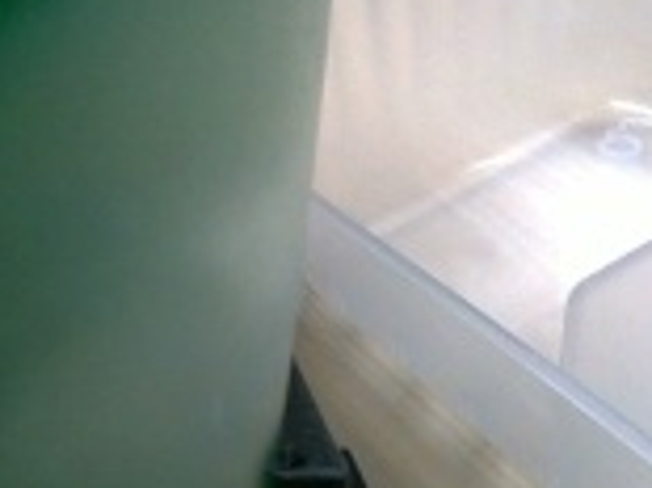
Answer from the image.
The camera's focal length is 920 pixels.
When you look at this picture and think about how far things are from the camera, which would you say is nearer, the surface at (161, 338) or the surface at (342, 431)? the surface at (161, 338)
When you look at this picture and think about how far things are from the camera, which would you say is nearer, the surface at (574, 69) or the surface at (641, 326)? the surface at (641, 326)
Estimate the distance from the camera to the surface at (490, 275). about 27.2 centimeters
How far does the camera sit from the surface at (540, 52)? about 30.7 centimeters
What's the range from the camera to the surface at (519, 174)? about 30.6 centimeters
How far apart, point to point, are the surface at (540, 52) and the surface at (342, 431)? about 14.0 centimeters
